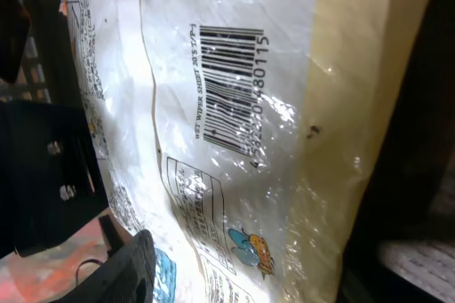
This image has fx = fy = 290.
<question>How far is the barcode from where the fingertips are?</question>
<answer>6.4 centimeters</answer>
